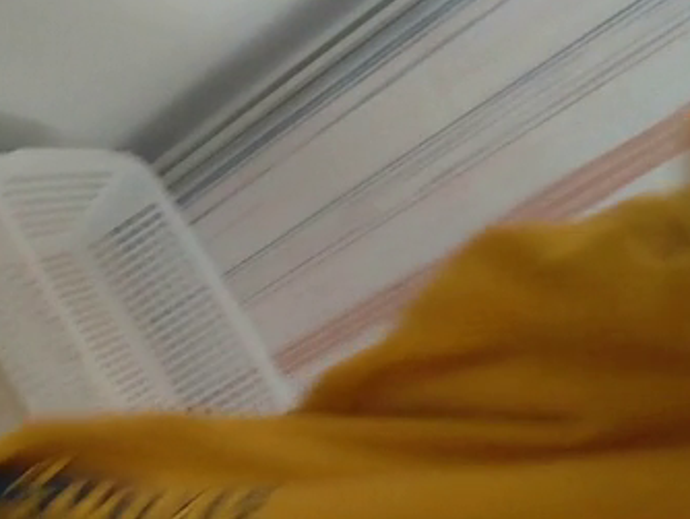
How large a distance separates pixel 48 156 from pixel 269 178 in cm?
29.5

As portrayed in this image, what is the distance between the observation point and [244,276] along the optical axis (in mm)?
881

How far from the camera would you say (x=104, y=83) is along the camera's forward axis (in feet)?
2.724

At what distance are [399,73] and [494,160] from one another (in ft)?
0.435

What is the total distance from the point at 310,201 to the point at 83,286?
25.5cm

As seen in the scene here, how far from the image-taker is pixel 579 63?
2.584 feet

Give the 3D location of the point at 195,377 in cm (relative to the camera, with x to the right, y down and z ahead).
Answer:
(-14.8, 11.7, 78.5)

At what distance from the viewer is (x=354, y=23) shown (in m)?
0.846

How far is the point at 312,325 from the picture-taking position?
84.9 cm

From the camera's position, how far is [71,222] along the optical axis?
2.434 feet

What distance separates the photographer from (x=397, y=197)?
2.731 feet

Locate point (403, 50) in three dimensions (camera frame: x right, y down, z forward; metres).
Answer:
(0.055, -0.207, 0.843)

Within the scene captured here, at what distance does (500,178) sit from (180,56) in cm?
35.1

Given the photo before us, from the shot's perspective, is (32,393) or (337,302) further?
(337,302)

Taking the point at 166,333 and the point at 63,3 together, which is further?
the point at 166,333

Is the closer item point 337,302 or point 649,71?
point 649,71

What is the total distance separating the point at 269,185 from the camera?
881mm
